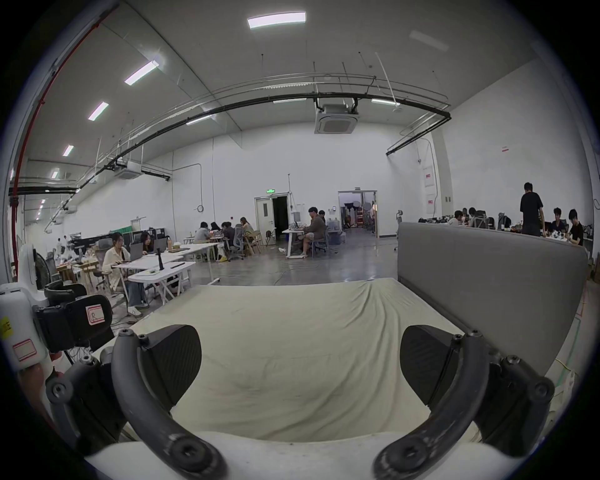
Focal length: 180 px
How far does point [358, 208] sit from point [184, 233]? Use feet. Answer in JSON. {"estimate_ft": 28.0}
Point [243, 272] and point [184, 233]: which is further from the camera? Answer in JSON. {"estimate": "point [184, 233]"}
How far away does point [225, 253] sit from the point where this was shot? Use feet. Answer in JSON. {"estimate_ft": 16.4}
